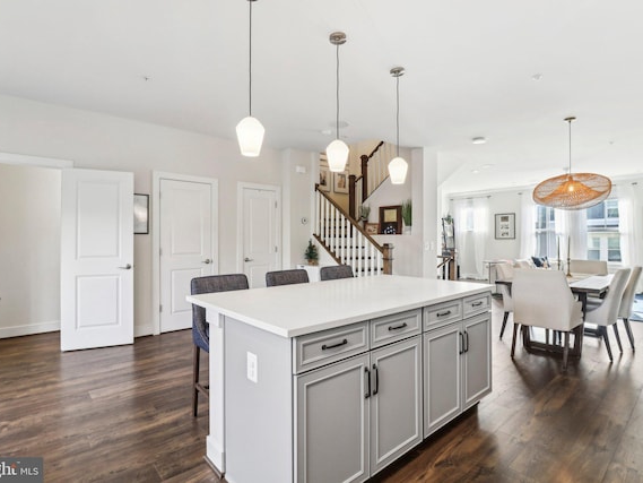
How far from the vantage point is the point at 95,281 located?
13.7ft

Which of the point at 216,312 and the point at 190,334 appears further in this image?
the point at 190,334

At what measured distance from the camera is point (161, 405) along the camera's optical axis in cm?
269

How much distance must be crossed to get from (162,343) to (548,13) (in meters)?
4.73

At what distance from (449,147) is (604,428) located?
430 centimetres

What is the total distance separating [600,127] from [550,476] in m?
4.47

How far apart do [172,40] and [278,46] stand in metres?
0.78

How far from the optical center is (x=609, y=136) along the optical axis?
16.3 ft

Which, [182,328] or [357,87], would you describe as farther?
[182,328]

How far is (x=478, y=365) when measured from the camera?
254 centimetres

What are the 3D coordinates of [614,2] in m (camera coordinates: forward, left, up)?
(2.19, -1.79, 1.46)

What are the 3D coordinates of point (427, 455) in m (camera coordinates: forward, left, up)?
(2.06, -0.61, -1.22)

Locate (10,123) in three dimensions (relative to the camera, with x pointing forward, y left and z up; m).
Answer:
(3.79, 3.21, 1.22)

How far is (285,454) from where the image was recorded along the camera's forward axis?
58.8 inches

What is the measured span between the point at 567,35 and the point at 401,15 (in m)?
1.24

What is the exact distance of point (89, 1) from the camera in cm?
227

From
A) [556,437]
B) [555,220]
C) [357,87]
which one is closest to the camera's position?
[556,437]

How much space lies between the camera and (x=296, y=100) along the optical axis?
3840 millimetres

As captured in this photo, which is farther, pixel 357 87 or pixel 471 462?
pixel 357 87

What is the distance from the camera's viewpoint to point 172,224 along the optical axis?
15.9 feet

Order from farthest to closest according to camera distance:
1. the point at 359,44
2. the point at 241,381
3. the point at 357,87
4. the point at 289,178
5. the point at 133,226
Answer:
the point at 289,178, the point at 133,226, the point at 357,87, the point at 359,44, the point at 241,381

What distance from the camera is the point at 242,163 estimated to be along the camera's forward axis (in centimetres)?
550

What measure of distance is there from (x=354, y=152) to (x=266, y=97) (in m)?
4.61
